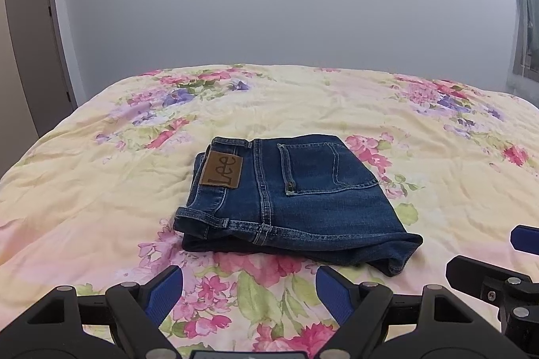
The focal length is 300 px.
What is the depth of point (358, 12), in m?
1.619
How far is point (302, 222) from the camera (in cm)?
31.7
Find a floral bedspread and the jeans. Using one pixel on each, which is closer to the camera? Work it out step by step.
Floral bedspread: at (468, 163), depth ≈ 46.2 cm
Jeans: at (305, 197), depth ≈ 34.3 cm
Depths: 34.3 < 46.2
Closer: jeans
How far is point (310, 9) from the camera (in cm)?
170.0
